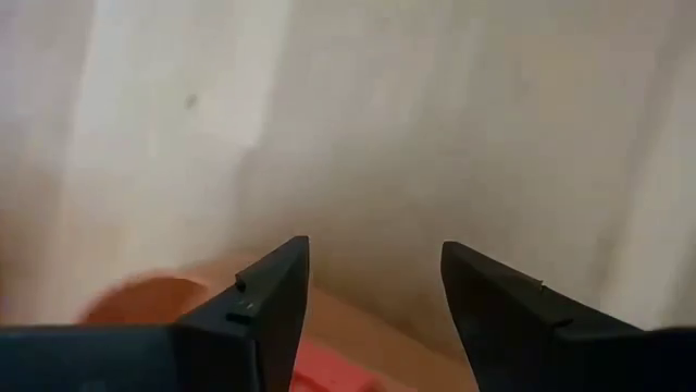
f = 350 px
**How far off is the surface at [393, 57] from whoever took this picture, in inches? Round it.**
7 inches

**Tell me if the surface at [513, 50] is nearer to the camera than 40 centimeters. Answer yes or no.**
yes

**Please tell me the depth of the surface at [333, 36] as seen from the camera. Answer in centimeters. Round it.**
18 centimeters

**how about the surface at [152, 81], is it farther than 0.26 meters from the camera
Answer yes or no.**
no

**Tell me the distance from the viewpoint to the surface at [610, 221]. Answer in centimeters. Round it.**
19 centimeters

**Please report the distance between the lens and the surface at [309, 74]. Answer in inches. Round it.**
7 inches

